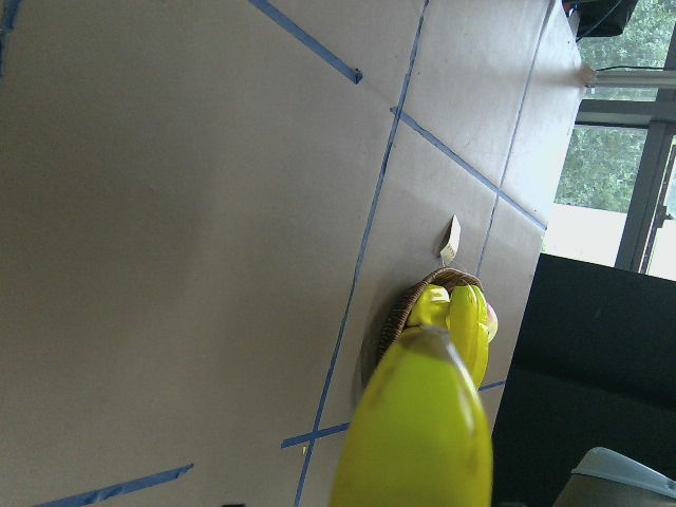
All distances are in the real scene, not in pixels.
- distance between the spot at (499,255) and the spot at (217,21): 30.2 in.
- extra depth of the spot at (466,340) over the spot at (142,67): 13.3 in.
- camera range to the spot at (499,255): 38.8 in.
- the spot at (217,21) depth (from camera): 14.2 in.
